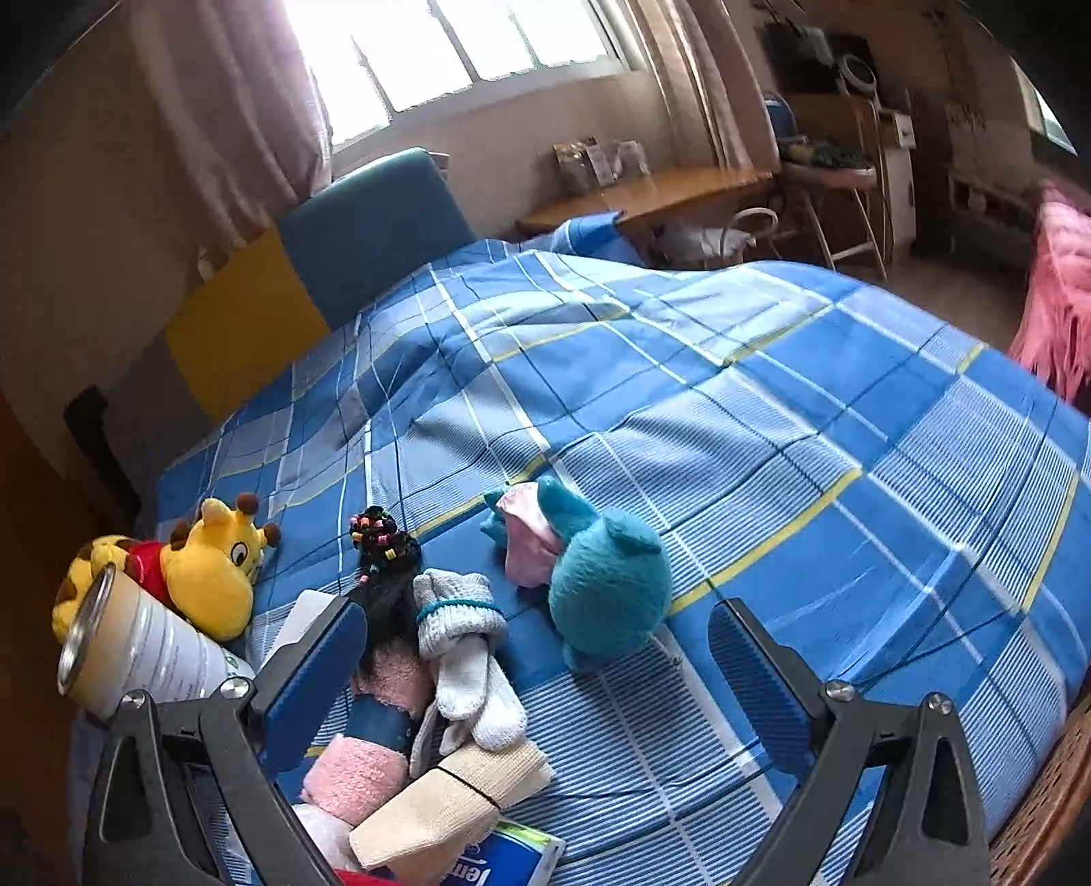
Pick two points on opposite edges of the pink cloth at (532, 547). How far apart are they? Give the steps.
Actual span ≈ 6.1 cm
Opposite edges: (524, 482), (537, 585)
Span in pixels = √((537 - 524)² + (585 - 482)²) = 104 px
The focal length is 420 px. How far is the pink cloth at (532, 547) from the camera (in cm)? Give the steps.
Distance from the camera = focal length · actual span / span in pixels = 420 · 6.1 / 104 = 24.6 cm
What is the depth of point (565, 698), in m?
0.204
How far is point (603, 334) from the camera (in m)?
0.426
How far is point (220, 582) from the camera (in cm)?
29.3
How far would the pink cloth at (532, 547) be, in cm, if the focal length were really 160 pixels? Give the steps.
Distance from the camera = focal length · actual span / span in pixels = 160 · 6.1 / 104 = 9.4 cm
